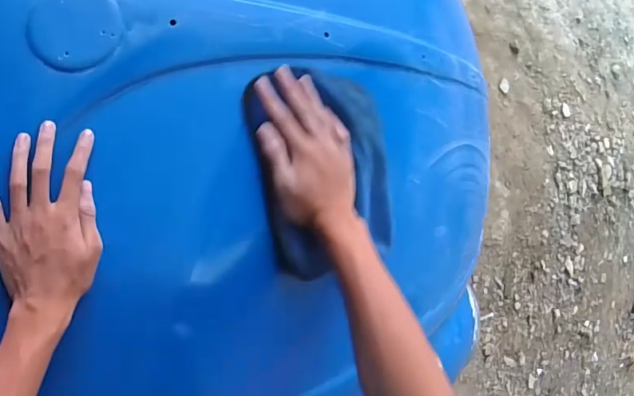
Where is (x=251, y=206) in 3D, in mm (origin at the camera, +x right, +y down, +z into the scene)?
(-68, 8, 511)

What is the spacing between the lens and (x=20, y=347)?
333 millimetres

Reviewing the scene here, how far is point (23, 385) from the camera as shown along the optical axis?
1.057ft

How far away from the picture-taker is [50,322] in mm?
359

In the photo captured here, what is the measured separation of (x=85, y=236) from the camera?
0.395 meters

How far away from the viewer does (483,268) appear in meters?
1.829

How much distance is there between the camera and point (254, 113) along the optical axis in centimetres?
50.7

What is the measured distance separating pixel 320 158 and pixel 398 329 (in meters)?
0.198

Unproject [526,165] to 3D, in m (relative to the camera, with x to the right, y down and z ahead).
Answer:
(0.895, -0.162, 1.950)

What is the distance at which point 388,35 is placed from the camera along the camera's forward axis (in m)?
0.628

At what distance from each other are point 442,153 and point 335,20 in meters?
0.271

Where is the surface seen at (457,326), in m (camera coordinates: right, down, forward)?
(0.309, 0.259, 0.998)

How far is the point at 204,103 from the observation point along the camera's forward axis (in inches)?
18.82

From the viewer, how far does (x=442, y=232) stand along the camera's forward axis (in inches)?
29.60
